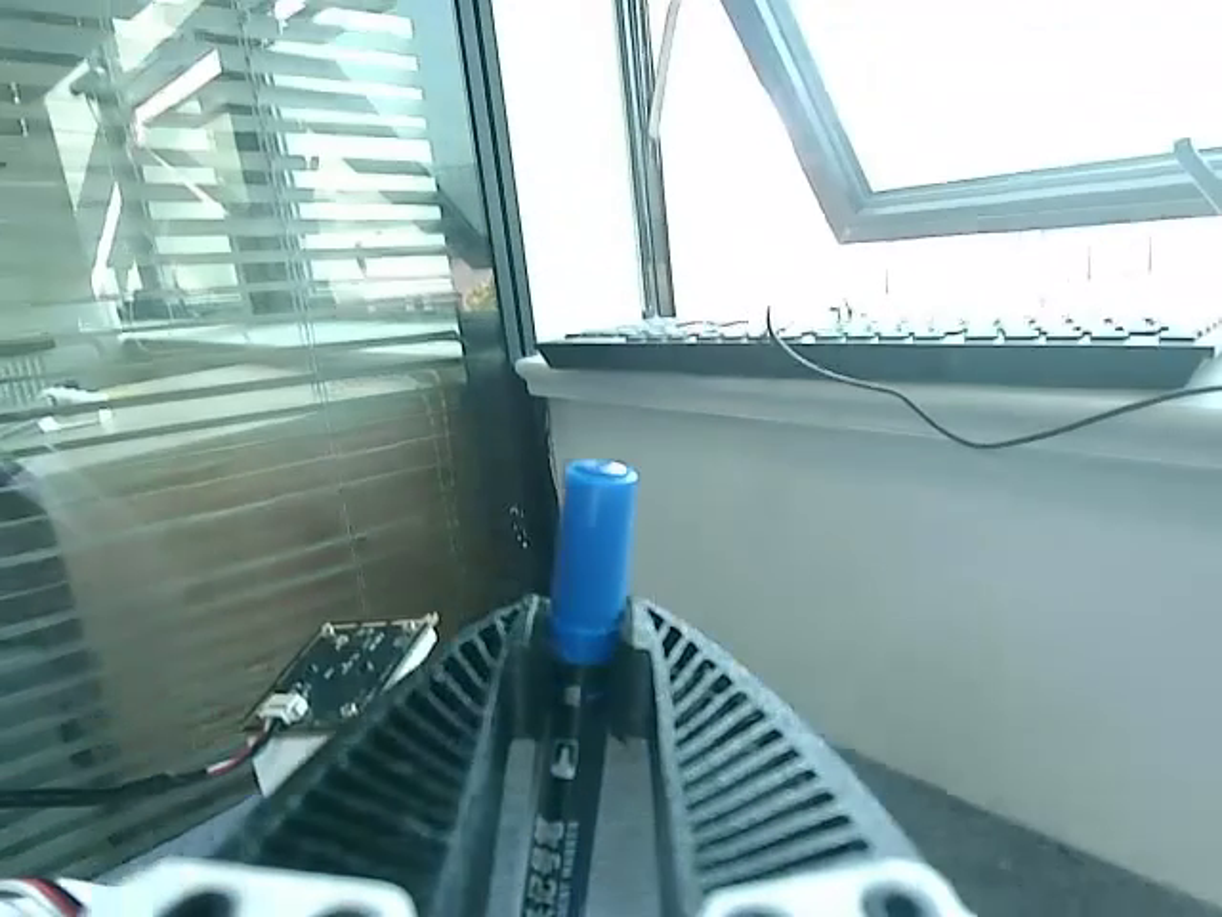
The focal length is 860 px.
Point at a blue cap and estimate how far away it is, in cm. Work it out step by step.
Position in the image: (600, 488)
Opposite edges: (582, 663), (602, 461)
Size in pixels = √((602 - 582)² + (663 - 461)²) = 203 px
Real size ≈ 3.0 cm
Depth = focal length × real size / size in pixels = 860 × 3.0 / 203 = 12.7 cm
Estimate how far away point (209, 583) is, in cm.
68.5
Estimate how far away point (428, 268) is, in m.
0.768
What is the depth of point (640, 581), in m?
0.762
